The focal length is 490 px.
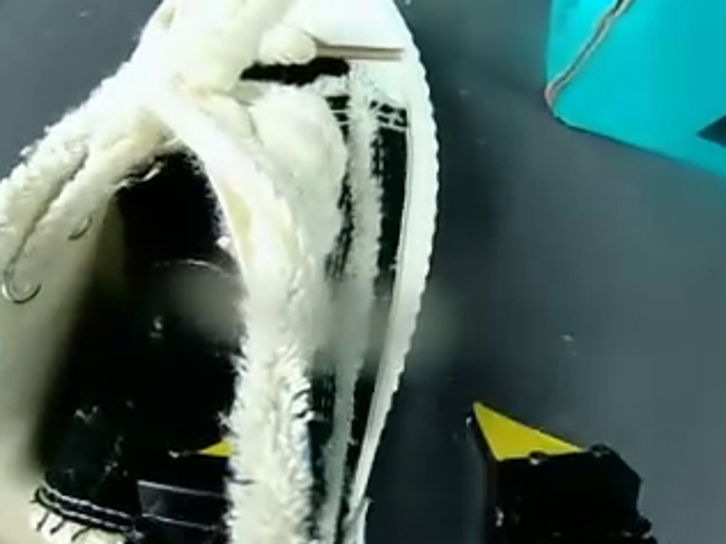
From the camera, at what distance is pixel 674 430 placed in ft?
0.472

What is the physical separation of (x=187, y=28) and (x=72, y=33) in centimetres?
15.1

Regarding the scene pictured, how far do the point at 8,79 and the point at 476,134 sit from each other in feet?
0.709

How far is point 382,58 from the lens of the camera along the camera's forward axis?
10.5 centimetres

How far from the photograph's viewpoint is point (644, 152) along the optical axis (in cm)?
15.3

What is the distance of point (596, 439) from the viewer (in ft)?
0.479

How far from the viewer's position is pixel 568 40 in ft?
0.430

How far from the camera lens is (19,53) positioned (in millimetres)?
175

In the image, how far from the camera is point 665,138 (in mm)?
139

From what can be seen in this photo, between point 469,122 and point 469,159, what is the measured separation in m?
0.014

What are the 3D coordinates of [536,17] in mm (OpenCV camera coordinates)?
(67, -99, 161)

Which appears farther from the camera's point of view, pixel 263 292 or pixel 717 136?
pixel 717 136

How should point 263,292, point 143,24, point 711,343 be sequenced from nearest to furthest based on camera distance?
point 263,292 → point 711,343 → point 143,24

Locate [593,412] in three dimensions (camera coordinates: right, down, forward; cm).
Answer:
(7.7, 4.9, 14.7)

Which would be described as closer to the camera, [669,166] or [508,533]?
[508,533]

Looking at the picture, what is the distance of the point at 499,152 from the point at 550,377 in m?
0.078

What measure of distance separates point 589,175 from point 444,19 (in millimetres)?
79

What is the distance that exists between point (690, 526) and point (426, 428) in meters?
0.119

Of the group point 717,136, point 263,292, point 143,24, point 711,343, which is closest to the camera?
point 263,292

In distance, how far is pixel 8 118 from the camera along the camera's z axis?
171 mm

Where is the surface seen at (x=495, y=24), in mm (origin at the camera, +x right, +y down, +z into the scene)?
(49, -94, 162)

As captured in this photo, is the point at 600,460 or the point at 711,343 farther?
the point at 711,343

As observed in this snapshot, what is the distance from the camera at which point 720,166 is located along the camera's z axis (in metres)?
0.140
